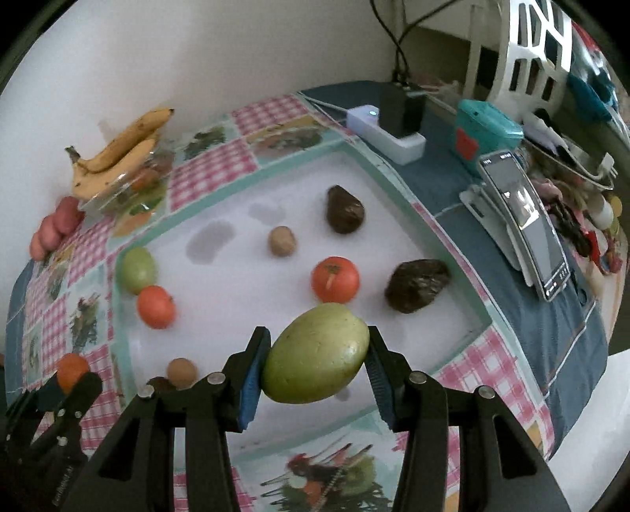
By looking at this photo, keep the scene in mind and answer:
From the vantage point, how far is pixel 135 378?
16.1cm

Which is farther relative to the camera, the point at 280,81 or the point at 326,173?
the point at 280,81

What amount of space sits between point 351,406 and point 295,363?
98mm

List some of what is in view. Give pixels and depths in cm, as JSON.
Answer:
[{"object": "green mango", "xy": [317, 353], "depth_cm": 8.8}, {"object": "white charger", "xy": [384, 135], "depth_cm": 25.5}, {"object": "stand", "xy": [493, 225], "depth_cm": 20.7}, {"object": "teal box", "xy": [484, 132], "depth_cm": 19.3}]

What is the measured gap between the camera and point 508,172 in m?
0.178

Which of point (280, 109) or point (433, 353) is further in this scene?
point (280, 109)

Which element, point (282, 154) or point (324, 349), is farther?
point (282, 154)

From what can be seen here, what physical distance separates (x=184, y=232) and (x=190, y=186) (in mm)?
79

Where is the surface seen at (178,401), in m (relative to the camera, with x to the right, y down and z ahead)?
(-0.046, 0.044, 0.064)

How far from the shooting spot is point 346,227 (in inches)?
7.83

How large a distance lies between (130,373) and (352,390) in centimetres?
19.6

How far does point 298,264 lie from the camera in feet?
0.685

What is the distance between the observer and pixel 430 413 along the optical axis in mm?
56

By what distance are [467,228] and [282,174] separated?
0.204m

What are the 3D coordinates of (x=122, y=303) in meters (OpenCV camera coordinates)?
(-0.200, 0.034, 0.193)

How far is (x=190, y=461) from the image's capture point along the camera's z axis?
0.039 meters

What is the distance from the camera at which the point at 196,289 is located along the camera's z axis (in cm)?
20.8

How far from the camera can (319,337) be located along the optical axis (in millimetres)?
91
